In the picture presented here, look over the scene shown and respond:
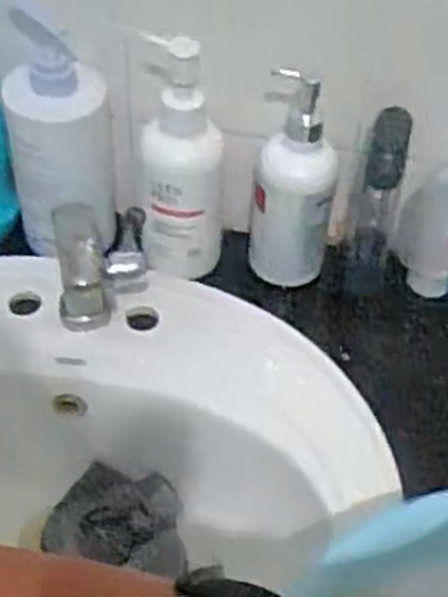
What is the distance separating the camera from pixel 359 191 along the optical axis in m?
0.780

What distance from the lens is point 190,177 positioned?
29.49 inches

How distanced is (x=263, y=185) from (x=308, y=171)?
41 mm

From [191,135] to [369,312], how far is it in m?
0.259

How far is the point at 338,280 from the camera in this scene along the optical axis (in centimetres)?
86.4

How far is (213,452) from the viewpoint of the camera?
0.773 m

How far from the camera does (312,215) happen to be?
78.3 cm

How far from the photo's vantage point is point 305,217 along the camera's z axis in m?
0.787

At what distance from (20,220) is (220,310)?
0.648ft

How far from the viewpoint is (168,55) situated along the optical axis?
0.723 metres

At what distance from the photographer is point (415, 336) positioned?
89.9 centimetres

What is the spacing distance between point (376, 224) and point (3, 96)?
32.6 centimetres

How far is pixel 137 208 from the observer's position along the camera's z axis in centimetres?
77.7

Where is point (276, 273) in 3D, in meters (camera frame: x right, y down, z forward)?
(0.049, -0.022, 0.834)

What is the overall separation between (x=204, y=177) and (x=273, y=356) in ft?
0.539

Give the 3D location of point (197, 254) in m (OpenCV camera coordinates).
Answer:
(-0.023, -0.038, 0.814)

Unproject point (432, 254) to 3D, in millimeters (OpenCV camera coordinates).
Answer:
(187, -38, 811)

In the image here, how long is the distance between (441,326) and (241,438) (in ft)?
0.826
